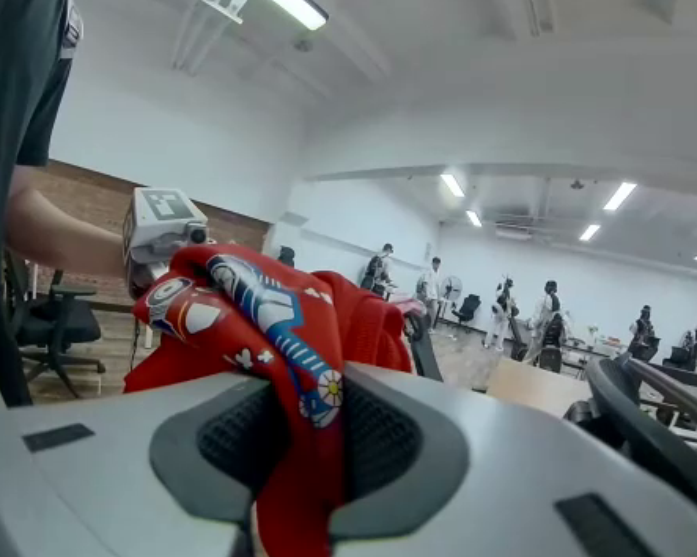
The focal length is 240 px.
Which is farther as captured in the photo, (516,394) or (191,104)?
(191,104)

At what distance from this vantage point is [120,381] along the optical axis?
1.216 meters

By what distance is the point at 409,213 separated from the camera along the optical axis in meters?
5.346

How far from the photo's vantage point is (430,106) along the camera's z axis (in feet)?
6.077

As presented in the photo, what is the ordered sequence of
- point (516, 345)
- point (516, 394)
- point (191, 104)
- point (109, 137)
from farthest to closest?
point (516, 345)
point (191, 104)
point (109, 137)
point (516, 394)

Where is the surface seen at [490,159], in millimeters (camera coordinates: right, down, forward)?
(1090, -850, 1549)

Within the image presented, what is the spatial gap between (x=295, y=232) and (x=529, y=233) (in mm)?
5506

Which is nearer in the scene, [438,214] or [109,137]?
[109,137]

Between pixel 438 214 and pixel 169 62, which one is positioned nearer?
pixel 169 62

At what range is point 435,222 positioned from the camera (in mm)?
6210

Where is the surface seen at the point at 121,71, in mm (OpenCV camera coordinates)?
(-2280, -2069, 1210)

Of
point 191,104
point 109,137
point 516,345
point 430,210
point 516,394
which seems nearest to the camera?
point 516,394

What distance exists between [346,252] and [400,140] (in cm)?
244.8

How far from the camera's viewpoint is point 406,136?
6.581 feet

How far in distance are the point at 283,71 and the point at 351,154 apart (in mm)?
1387

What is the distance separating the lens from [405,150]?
79.22 inches

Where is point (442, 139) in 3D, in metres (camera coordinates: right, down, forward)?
(0.838, -1.154, 1.783)

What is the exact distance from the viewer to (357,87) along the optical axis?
7.875ft

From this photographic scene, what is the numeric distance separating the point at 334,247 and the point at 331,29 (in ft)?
10.149

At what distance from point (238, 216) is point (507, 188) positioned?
5020 millimetres

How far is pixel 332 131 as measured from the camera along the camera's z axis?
8.669 feet

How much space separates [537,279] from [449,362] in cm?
350.9

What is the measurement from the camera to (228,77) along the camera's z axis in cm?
203.1
